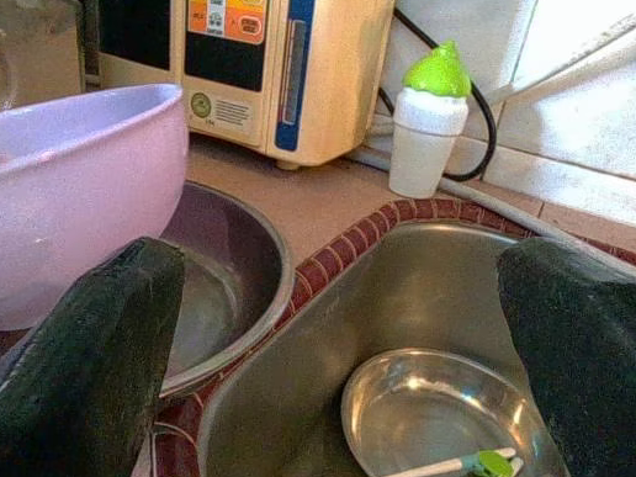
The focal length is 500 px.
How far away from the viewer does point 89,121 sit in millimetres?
232

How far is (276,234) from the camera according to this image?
0.767ft

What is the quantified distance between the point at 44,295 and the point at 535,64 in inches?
16.15

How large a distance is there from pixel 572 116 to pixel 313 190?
0.230m

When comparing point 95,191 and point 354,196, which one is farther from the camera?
point 354,196

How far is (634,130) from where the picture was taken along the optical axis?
1.304 ft

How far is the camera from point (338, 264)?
0.979 feet

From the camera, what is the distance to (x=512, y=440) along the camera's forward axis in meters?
0.374

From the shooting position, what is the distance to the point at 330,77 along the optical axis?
0.337 meters

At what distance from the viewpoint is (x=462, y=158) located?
443 millimetres

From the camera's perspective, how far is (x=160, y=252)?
0.088 metres

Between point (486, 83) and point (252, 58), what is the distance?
0.710ft

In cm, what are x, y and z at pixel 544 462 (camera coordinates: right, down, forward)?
(16.2, 16.1, 36.1)

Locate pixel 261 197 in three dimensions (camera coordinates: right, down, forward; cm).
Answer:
(-3.9, -2.9, 34.5)

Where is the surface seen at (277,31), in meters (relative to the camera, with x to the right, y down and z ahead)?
(-0.027, -0.140, 0.327)

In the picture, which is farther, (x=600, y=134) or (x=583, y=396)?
(x=600, y=134)

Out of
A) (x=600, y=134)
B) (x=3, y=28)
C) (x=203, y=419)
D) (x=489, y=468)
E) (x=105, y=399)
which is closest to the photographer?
(x=105, y=399)

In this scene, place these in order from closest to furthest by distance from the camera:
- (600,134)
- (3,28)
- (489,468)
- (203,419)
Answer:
(203,419), (3,28), (489,468), (600,134)

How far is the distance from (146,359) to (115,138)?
8.5cm

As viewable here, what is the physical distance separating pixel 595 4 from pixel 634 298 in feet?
1.321

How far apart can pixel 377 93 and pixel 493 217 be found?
0.525 ft

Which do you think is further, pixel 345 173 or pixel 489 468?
pixel 345 173

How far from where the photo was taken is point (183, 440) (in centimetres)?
16.4
